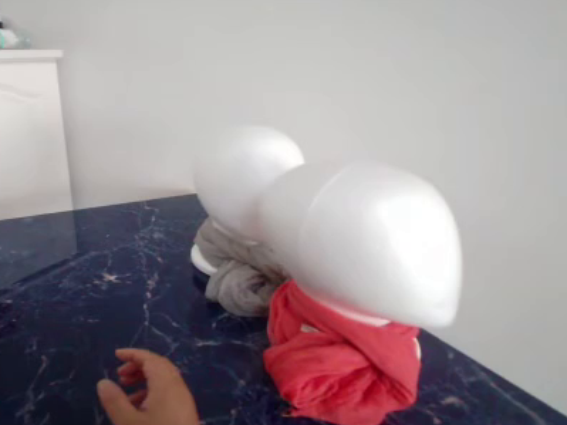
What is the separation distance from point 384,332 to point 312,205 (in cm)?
17.5

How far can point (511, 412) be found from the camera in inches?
20.89

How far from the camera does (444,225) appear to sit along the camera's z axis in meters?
0.46

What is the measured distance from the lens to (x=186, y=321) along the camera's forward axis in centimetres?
57.9

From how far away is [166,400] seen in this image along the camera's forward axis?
0.37 meters

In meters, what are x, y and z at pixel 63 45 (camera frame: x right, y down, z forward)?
(-0.532, -0.546, 0.960)

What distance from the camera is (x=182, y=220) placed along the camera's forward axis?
886 millimetres

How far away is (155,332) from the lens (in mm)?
548

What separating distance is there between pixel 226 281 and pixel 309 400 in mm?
201

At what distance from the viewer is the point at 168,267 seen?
0.70m

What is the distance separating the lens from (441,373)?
570mm

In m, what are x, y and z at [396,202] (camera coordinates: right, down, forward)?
(0.093, -0.014, 0.434)

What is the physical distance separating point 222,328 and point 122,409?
0.746ft

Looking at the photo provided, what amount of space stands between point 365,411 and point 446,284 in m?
0.17

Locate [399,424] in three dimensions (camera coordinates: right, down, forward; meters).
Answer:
(0.097, 0.256, 0.488)

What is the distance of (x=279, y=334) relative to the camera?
20.66 inches
